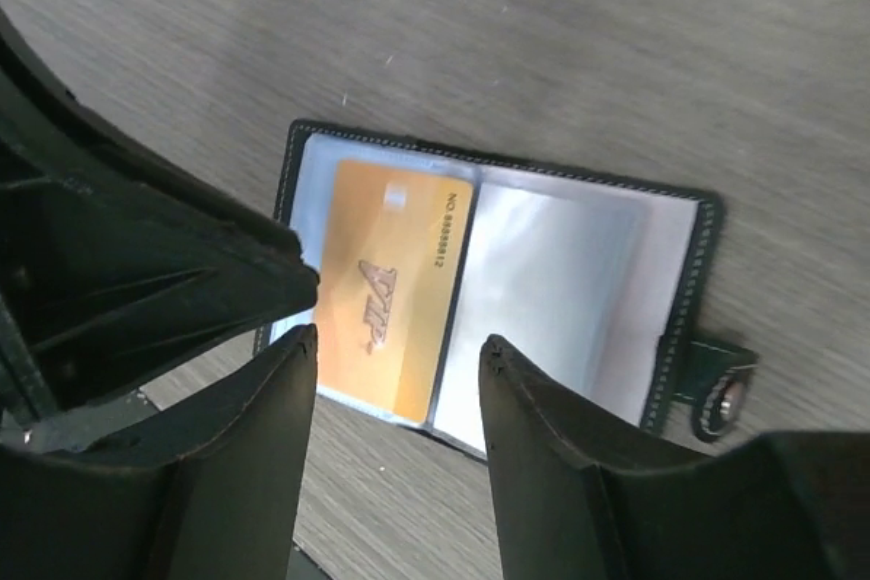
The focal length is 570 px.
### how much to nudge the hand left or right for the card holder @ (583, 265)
Right 57 millimetres

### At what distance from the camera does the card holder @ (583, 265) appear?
174 millimetres

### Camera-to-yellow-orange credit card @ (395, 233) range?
202 millimetres

